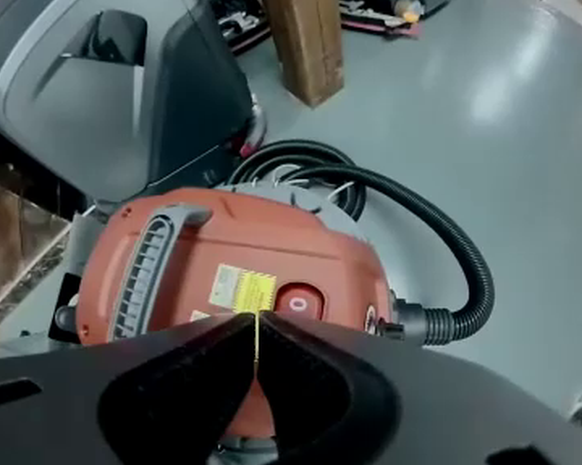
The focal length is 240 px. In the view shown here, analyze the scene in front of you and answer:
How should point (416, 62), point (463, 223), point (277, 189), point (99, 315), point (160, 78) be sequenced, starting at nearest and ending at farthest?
point (99, 315) < point (277, 189) < point (160, 78) < point (463, 223) < point (416, 62)

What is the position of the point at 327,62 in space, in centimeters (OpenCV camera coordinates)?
(13.0, -52.1, 65.0)

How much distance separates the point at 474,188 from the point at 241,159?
0.67m

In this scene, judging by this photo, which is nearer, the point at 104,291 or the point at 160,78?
the point at 104,291

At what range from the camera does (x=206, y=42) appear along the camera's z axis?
14.12 inches

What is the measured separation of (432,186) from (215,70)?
620 mm

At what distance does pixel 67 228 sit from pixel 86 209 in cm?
10.7

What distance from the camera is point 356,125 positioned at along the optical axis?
0.73 metres

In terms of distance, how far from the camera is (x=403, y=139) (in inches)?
27.16

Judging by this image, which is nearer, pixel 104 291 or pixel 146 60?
pixel 104 291

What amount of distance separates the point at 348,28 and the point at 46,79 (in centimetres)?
115.9

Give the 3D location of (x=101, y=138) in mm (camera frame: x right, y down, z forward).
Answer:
(-400, -190, 396)

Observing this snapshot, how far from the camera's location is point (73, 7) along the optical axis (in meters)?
0.18

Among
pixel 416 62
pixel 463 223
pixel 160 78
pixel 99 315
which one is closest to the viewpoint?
pixel 99 315

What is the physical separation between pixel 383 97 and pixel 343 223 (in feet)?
2.36

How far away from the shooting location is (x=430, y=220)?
1.334 ft

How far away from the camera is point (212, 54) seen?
0.39 meters

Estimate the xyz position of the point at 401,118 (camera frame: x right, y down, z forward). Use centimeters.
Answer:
(36.7, -35.2, 71.3)

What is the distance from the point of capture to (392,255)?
573 mm

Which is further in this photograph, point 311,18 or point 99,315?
point 311,18

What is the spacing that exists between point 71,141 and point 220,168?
39.1cm

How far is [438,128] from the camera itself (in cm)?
68.4

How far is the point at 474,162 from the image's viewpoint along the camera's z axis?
0.63 metres
